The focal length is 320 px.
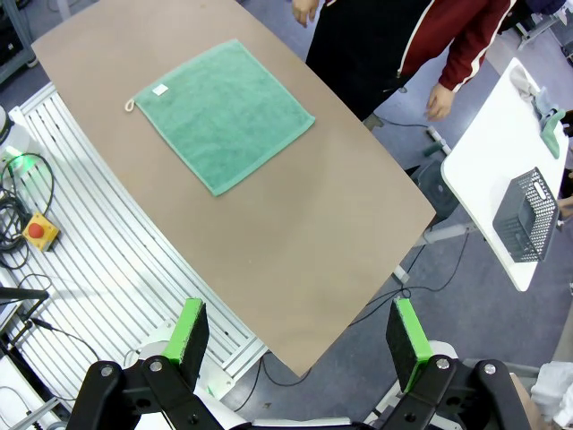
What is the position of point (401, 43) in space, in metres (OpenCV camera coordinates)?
(0.310, -0.487, 0.756)

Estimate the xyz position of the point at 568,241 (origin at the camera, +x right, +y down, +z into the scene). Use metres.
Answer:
(3.008, 0.204, 2.542)

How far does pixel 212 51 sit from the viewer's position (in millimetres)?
791

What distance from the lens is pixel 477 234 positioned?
2.091m

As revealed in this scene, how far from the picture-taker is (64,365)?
2.131 ft

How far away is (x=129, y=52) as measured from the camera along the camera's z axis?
72.4 cm

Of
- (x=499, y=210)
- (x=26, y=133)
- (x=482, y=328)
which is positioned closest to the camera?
(x=26, y=133)

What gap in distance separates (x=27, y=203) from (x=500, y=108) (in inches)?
69.44

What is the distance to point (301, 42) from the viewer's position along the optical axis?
199.4cm

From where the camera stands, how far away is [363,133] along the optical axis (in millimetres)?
869

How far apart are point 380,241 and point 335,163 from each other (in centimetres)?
23.1

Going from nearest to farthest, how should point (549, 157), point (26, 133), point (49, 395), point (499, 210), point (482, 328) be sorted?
point (49, 395)
point (26, 133)
point (499, 210)
point (549, 157)
point (482, 328)

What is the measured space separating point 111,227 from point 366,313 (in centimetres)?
141.4

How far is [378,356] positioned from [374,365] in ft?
0.183

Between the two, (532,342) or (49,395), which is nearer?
(49,395)

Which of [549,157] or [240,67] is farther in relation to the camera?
[549,157]

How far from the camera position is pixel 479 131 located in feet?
3.432

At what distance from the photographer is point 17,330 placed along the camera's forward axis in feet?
2.010

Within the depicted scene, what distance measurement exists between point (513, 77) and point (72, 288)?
6.498 ft

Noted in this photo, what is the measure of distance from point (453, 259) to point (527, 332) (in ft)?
3.791

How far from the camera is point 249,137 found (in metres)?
0.768

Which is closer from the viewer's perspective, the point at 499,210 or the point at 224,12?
the point at 224,12

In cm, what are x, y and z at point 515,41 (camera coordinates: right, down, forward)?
(255.6, -203.1, 258.4)
